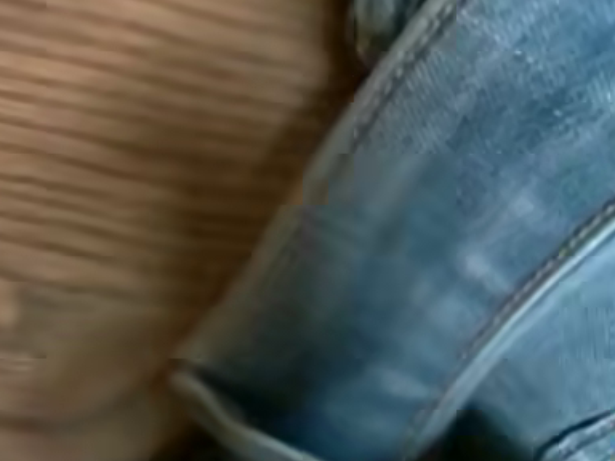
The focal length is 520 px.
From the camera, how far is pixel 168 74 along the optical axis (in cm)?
10.1

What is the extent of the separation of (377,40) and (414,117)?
0.016 metres

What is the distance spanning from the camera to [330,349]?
0.088m

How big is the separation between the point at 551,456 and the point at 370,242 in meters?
0.053

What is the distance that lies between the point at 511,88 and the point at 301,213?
0.040 metres

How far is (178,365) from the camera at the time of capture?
0.097 meters

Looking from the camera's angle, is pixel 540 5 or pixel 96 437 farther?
pixel 96 437

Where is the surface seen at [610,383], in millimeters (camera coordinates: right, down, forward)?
(56, 28, 91)

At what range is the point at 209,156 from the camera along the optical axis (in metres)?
0.101

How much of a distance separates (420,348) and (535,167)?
0.036 metres

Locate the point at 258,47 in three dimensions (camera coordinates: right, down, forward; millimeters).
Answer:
(-9, -35, 101)

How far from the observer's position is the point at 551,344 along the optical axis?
0.088 metres

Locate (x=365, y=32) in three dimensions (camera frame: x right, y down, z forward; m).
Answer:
(0.010, -0.034, 0.090)

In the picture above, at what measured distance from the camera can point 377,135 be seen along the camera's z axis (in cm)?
8.5

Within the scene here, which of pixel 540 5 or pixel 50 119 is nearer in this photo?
pixel 540 5

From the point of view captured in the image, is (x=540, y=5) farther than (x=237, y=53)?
No

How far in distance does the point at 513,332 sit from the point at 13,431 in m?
0.093

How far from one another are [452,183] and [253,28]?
0.160ft

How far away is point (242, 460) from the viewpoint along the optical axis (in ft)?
0.284

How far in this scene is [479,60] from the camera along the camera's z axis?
3.21 inches

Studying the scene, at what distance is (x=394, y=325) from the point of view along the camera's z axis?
8.6 centimetres
